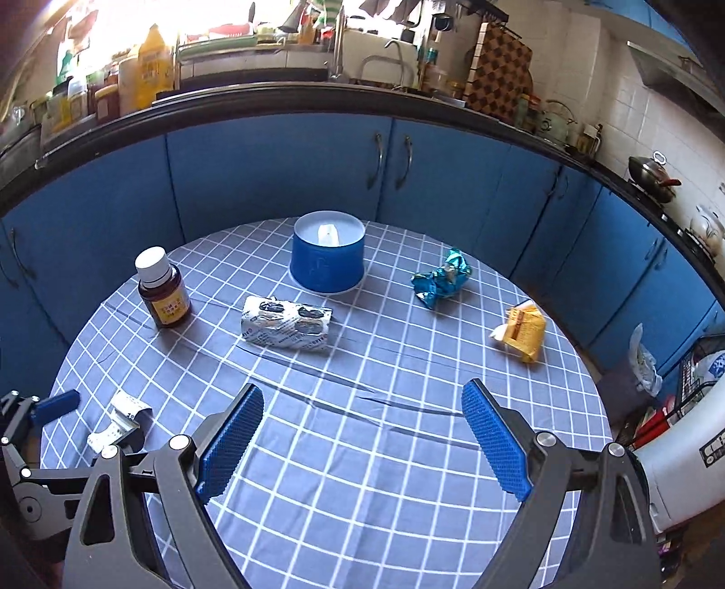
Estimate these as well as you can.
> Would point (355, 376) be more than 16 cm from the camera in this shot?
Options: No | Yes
Yes
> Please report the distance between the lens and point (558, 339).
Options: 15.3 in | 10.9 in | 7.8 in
10.9 in
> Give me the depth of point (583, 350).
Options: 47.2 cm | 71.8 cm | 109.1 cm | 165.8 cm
109.1 cm
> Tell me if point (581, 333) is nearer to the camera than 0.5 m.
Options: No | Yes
No
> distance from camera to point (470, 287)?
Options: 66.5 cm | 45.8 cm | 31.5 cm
31.5 cm
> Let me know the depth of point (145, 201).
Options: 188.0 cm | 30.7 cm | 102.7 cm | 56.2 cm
30.7 cm
